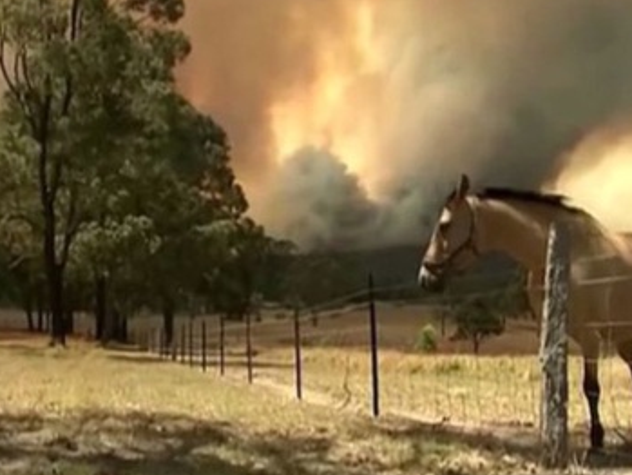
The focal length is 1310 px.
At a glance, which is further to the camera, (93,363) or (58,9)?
(58,9)

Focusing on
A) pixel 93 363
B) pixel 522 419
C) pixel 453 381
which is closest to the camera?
pixel 522 419

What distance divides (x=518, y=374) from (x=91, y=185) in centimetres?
2379

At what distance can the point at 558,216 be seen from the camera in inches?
373

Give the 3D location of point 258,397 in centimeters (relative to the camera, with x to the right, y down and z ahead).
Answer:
(-68, 189, 1556)

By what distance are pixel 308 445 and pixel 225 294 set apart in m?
48.7

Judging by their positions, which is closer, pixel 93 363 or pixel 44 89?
pixel 93 363

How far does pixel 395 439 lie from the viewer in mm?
9553

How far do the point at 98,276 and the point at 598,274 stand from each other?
37.4 meters

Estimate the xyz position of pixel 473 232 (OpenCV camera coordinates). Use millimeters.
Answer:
(1171, -34, 9738)

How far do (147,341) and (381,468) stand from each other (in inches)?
1884

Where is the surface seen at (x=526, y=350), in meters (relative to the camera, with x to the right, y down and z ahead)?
(5.02, 2.71, 31.32)

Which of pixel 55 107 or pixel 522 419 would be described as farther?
pixel 55 107

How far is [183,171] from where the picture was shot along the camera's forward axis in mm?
43822

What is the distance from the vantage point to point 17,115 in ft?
132

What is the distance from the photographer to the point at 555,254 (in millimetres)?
8542

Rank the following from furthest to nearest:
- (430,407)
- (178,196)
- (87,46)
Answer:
(178,196), (87,46), (430,407)

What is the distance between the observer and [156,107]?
39.7 metres

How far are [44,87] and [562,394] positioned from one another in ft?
103

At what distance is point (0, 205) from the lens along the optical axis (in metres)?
44.2

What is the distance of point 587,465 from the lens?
8247 millimetres

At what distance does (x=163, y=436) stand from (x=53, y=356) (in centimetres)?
2420

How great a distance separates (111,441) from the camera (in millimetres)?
9309
